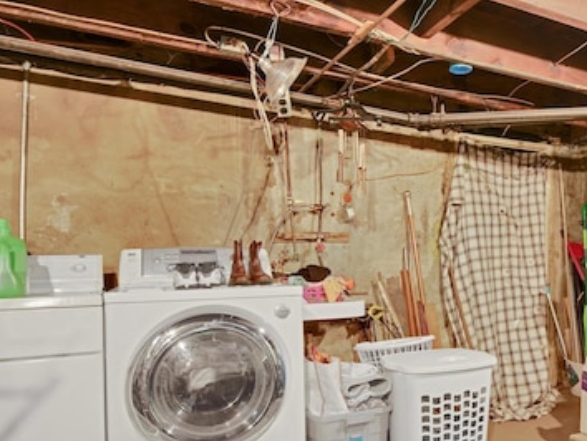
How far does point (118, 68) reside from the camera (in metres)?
2.69

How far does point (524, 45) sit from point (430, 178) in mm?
1161

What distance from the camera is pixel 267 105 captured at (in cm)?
277

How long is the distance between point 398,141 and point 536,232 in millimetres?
1321

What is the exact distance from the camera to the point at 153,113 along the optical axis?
2.98m

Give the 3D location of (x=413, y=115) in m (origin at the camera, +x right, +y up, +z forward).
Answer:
(0.83, 0.70, 3.23)

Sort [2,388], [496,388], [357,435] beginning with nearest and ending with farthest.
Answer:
[2,388] → [357,435] → [496,388]

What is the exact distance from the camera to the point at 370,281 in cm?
326

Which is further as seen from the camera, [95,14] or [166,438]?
[95,14]

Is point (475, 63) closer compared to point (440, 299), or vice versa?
point (475, 63)

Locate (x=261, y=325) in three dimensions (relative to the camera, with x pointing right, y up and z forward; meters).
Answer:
(-0.12, -0.44, 2.03)

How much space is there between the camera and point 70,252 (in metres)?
2.80

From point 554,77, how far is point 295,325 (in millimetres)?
1997

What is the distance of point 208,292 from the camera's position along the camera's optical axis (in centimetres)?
199

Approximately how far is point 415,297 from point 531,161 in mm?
1498

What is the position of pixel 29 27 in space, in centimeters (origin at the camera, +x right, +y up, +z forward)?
(-126, 93, 277)

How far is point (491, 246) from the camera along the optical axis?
3.38 m

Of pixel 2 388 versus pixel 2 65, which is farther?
pixel 2 65

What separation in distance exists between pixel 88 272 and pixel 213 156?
1.09 meters

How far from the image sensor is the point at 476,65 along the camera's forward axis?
2448 millimetres

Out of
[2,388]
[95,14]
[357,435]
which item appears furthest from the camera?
[95,14]

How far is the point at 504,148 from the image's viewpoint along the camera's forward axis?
11.7ft

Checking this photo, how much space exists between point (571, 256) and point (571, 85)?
1.68 meters
